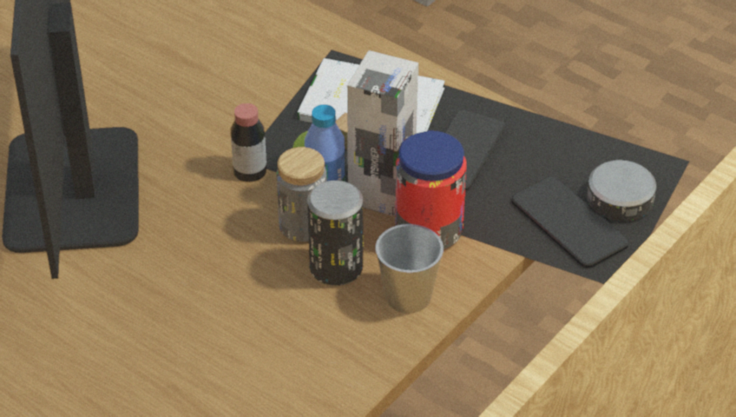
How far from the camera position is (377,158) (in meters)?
2.14

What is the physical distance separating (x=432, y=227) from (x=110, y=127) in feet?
1.58

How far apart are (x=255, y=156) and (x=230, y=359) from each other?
0.31 metres

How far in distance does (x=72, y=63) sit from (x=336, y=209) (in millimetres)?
360

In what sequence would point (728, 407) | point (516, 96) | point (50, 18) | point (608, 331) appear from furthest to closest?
point (516, 96) > point (50, 18) > point (728, 407) > point (608, 331)

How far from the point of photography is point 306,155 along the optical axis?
2.12 metres

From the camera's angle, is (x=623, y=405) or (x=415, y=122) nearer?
(x=623, y=405)

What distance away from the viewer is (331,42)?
245.4 cm

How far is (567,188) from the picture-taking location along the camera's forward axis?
7.299ft

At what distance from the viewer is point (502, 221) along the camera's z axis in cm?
219.3

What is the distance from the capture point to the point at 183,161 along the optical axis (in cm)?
227.4

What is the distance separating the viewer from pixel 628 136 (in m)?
3.39

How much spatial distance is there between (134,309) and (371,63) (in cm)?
41.3

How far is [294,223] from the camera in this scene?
2139mm

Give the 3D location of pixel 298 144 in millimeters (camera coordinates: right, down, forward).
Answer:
(-90, -82, 2225)

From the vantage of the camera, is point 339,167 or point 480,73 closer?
point 339,167

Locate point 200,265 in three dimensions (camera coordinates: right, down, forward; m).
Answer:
(-0.208, 0.070, 2.138)
